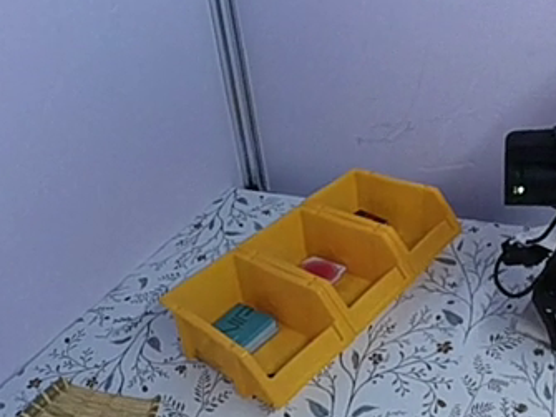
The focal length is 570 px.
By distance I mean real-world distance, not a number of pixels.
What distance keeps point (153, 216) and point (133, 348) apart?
9.09 inches

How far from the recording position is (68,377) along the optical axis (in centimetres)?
61.9

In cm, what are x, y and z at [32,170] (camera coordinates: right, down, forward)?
(-28.9, -4.3, 62.4)

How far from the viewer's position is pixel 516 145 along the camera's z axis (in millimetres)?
487

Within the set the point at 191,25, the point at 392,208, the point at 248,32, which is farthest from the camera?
the point at 248,32

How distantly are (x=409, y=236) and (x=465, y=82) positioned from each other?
0.763 ft

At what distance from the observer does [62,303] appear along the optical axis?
0.692 m

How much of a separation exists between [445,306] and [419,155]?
0.959 ft

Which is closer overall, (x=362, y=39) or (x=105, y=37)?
(x=105, y=37)

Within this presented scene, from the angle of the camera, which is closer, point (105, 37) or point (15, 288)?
point (15, 288)

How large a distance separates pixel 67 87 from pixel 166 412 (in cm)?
40.1

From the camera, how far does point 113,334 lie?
26.71 inches

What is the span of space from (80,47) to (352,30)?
392 millimetres

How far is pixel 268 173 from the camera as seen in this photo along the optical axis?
102.9cm

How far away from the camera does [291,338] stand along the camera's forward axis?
634 mm

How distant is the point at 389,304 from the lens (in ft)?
2.067

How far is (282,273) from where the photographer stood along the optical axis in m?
0.619

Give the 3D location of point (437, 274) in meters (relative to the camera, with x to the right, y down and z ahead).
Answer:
(0.202, 0.085, 0.697)

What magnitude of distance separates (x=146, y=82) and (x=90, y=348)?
0.372 meters

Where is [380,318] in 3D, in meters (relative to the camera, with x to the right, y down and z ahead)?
(0.120, 0.128, 0.646)

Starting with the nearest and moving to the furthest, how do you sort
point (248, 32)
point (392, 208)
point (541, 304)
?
point (541, 304), point (392, 208), point (248, 32)

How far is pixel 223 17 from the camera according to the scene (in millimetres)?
877

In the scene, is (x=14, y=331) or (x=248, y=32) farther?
(x=248, y=32)
